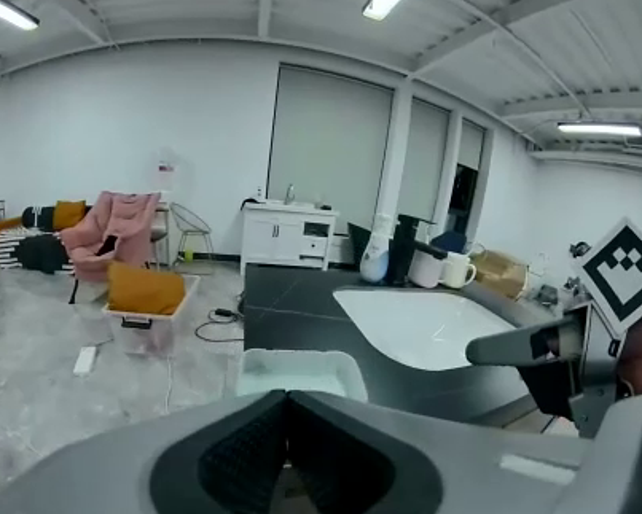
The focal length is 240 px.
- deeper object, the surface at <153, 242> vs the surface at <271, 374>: surface at <153, 242>
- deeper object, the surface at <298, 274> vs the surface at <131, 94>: surface at <131, 94>
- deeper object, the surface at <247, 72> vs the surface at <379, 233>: surface at <247, 72>
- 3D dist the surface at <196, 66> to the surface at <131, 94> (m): 0.8
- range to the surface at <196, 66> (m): 2.2
